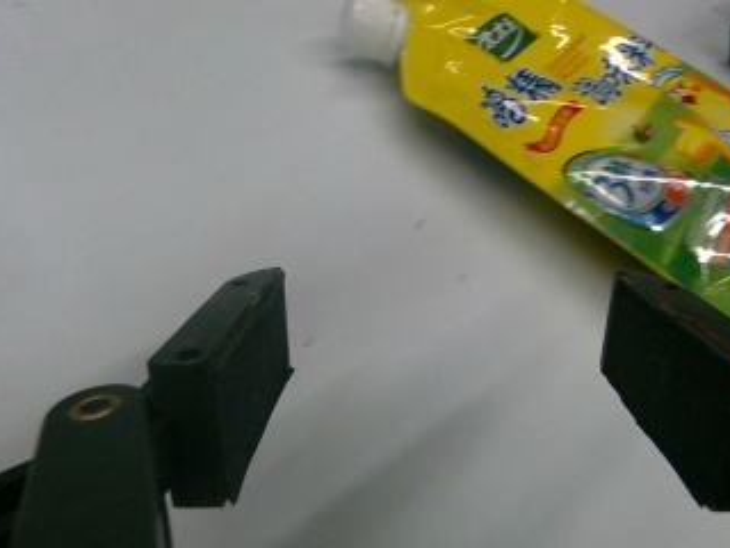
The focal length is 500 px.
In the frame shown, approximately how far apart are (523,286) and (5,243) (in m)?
0.142

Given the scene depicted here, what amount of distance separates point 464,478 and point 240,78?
0.481 ft

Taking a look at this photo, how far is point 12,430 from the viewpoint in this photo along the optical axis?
4.20 inches

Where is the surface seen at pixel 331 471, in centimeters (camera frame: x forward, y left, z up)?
(11.4, 0.7, -4.5)

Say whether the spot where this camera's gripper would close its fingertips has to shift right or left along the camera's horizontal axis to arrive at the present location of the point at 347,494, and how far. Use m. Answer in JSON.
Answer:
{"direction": "left", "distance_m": 0.022}

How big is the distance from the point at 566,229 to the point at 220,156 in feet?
0.389

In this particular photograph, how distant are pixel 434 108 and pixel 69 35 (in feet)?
0.407

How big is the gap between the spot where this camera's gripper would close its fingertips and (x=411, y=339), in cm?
2.7

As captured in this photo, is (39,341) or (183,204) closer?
(39,341)

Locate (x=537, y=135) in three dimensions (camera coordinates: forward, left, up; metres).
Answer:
(0.170, -0.061, 0.049)

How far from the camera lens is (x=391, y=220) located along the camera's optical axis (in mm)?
156

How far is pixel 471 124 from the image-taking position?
0.170m

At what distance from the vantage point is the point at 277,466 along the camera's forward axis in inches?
4.42

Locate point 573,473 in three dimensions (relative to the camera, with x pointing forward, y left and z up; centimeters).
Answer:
(12.4, -5.4, -5.2)

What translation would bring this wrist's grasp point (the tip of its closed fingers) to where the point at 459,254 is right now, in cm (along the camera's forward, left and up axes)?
(4.2, -1.2, 1.3)

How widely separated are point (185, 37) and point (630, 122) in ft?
0.538

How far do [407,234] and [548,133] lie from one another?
0.216 feet

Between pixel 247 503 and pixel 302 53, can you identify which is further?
pixel 302 53

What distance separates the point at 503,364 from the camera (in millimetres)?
137

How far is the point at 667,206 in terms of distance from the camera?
6.06 inches

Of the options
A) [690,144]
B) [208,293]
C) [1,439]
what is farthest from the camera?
[690,144]

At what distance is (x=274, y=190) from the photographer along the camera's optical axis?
0.153 metres

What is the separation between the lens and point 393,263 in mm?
147

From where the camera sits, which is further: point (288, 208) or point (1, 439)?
point (288, 208)

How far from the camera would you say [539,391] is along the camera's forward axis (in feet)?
0.441

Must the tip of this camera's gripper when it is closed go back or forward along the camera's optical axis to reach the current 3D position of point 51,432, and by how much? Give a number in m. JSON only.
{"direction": "back", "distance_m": 0.052}

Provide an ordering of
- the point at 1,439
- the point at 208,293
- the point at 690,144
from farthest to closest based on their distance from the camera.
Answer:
the point at 690,144
the point at 208,293
the point at 1,439
